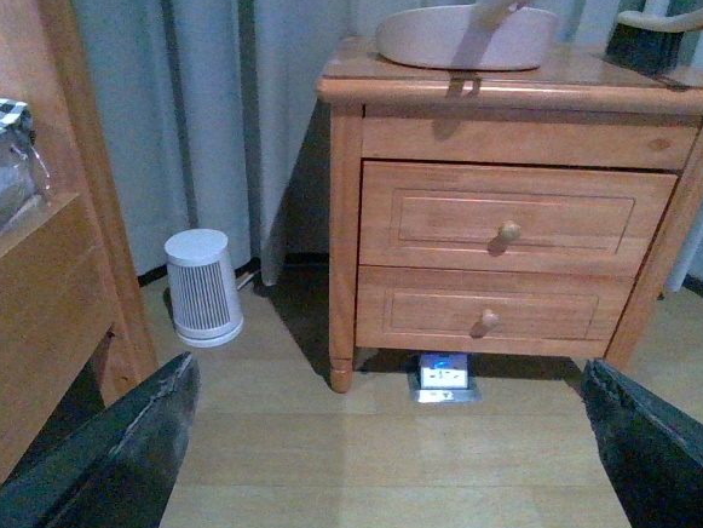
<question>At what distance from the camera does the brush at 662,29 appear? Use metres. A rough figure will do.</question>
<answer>0.63 m.</answer>
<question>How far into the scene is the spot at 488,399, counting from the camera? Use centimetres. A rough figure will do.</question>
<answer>Its depth is about 79 cm.</answer>
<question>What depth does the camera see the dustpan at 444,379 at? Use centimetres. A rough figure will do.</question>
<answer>It's 78 cm away.</answer>
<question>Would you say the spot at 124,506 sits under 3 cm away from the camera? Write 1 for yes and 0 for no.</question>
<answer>0</answer>
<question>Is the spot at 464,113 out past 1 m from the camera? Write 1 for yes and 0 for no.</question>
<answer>0</answer>
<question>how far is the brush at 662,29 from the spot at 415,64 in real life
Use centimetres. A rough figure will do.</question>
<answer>34 cm</answer>
